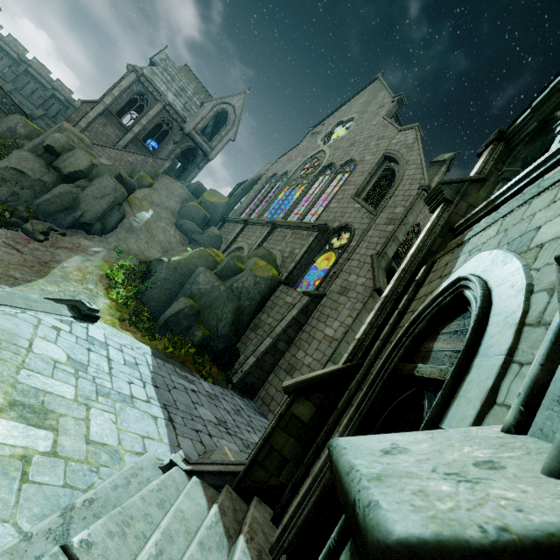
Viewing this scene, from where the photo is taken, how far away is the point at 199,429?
704cm

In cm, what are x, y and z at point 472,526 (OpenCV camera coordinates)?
(34, 43, 49)

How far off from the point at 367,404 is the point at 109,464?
384cm

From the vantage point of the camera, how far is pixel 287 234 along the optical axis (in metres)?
20.8

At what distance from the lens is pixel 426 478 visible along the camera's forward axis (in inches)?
26.6

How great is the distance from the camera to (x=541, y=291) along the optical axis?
6.52 ft

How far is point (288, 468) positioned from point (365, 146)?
2293cm

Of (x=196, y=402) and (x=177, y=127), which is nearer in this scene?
(x=196, y=402)

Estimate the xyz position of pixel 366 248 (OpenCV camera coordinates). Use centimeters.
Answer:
(460, -166, 1493)

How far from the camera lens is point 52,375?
5.11 m

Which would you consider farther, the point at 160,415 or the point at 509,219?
the point at 160,415

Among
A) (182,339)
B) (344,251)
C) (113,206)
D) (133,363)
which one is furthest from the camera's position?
(113,206)

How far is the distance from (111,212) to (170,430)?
16123 mm

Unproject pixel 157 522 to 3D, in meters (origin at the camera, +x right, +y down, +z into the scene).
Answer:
(-1.52, 3.00, 3.46)

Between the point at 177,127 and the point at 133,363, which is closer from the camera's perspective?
the point at 133,363

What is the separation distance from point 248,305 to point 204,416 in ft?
23.6

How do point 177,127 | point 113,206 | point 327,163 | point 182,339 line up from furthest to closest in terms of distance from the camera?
1. point 177,127
2. point 327,163
3. point 113,206
4. point 182,339

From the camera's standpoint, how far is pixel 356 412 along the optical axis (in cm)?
376

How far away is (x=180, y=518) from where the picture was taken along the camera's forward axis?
3.50 m

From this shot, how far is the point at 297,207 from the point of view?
23531 mm

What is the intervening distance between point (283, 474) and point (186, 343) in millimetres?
8422

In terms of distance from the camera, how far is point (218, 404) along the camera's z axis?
31.9 feet

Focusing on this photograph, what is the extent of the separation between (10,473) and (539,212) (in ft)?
20.2
